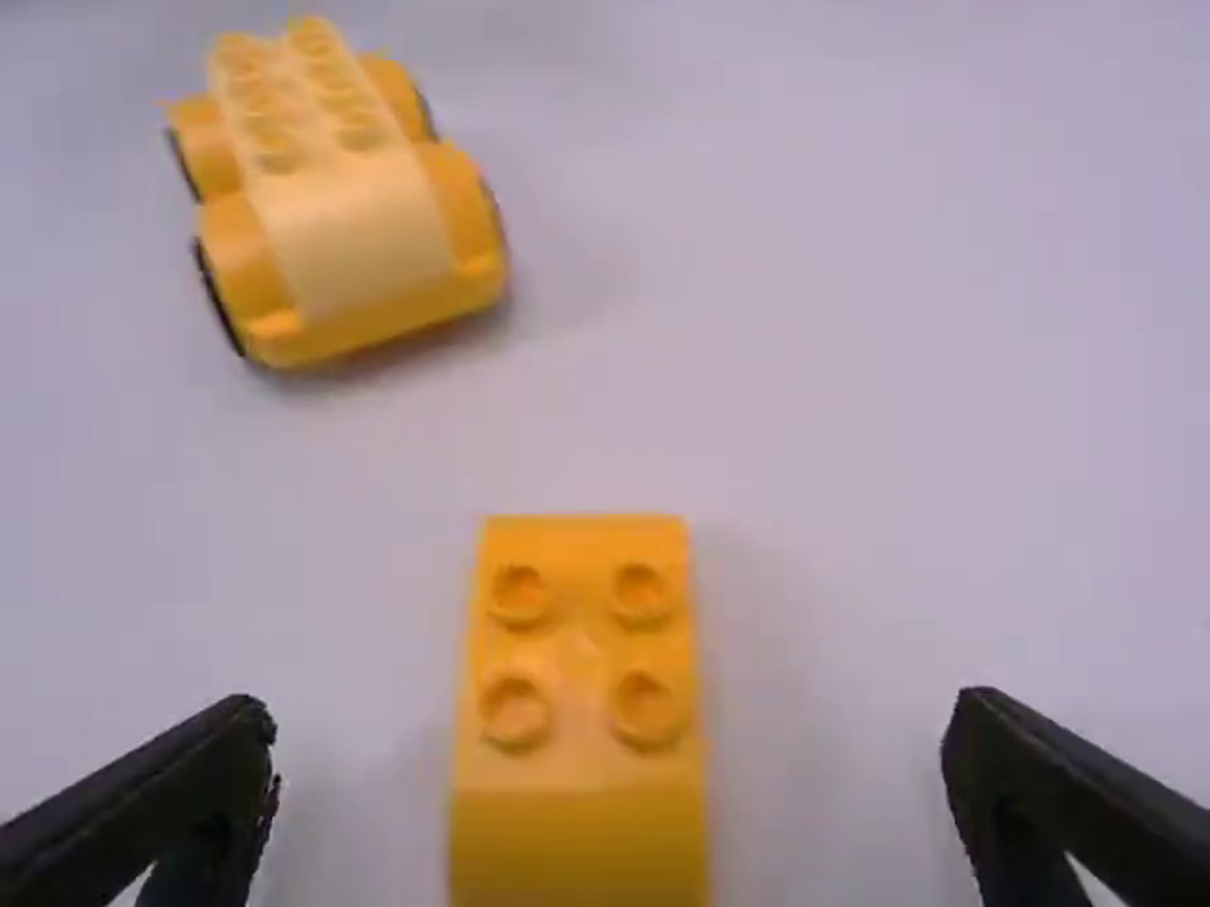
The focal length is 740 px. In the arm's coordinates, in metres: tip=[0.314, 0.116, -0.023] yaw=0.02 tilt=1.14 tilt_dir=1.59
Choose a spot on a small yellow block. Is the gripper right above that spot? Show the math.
Small yellow block: pixel (579, 664)
Where the gripper would land: (612, 734)
Error right in the image ≈ -0.004 m
Error up in the image ≈ 0.007 m
Image right, in the arm's axes = (cos(yaw), sin(yaw)) = (cos(0.02), sin(0.02)) = (1.000, 0.020)
Image up, in the arm's axes = (-sin(yaw), cos(yaw)) = (-0.020, 1.000)
Move = error right · image right + error up · image up = -0.004 · (1.000, 0.020) + 0.007 · (-0.020, 1.000) = (-0.004, 0.007) m
Goal = tip + move = (0.314, 0.116) + (-0.004, 0.007) = (0.310, 0.123) m
Distance to move = √((-0.004)² + 0.007²) = 0.008 m
Lined up (within 0.02 m)? 0.008 < 0.02, so yes
